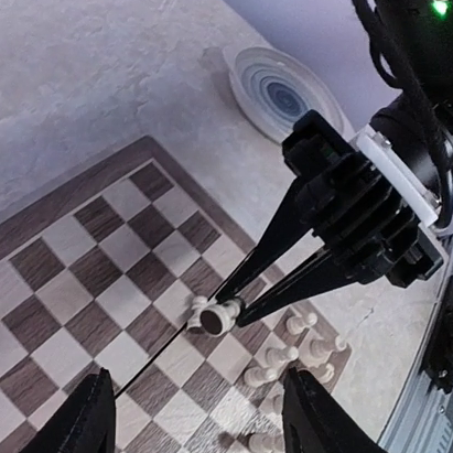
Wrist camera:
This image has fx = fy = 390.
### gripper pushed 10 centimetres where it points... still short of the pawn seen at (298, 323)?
yes

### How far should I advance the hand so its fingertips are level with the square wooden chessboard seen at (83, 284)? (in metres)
Looks like 0.147 metres.

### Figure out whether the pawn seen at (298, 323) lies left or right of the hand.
Right!

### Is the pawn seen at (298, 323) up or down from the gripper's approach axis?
In the gripper's own frame, pointing straight at the pawn seen at (298, 323) requires the gripper to move down.

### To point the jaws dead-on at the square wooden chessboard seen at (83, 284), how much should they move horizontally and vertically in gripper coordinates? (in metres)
Shift 0.078 metres to the left and 0.083 metres down.

